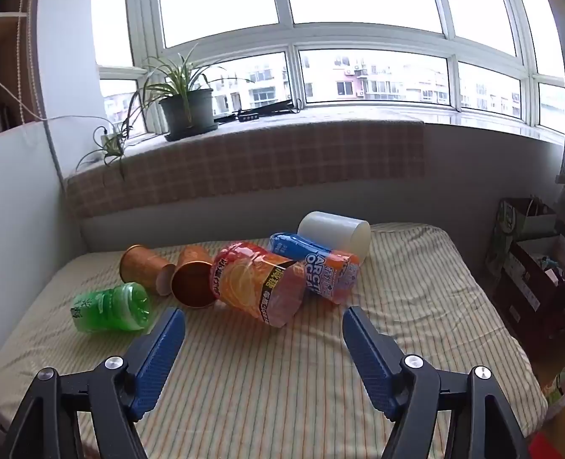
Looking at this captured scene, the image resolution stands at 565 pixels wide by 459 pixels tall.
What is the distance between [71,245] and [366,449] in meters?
0.81

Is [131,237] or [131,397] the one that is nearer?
[131,397]

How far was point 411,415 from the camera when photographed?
4.8 cm

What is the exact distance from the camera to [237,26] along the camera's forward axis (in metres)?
0.97

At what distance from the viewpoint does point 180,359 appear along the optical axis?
261 mm

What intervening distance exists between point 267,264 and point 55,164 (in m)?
0.70

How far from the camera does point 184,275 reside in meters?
0.33

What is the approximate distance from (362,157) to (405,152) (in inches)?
3.97

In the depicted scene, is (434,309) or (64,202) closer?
(434,309)

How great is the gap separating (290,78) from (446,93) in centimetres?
87.4

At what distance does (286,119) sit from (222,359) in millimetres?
524

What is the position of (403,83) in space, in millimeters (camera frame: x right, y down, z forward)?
(646, -763, 1099)

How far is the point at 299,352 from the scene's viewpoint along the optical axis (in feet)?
0.86

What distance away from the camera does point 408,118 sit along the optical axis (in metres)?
0.49

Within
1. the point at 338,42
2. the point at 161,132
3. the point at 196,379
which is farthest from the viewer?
the point at 161,132

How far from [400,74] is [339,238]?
1.23m

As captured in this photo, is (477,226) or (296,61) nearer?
(477,226)

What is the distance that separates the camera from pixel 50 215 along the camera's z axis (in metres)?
0.49

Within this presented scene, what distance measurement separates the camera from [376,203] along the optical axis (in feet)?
1.83

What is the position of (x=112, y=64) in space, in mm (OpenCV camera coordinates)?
(-663, -682, 721)

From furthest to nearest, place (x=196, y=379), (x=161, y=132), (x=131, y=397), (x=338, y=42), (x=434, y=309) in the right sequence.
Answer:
(x=161, y=132)
(x=338, y=42)
(x=434, y=309)
(x=196, y=379)
(x=131, y=397)

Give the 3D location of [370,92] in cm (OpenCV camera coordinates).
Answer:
(45.3, -69.6, 113.6)

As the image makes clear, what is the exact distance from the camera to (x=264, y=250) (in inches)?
12.31
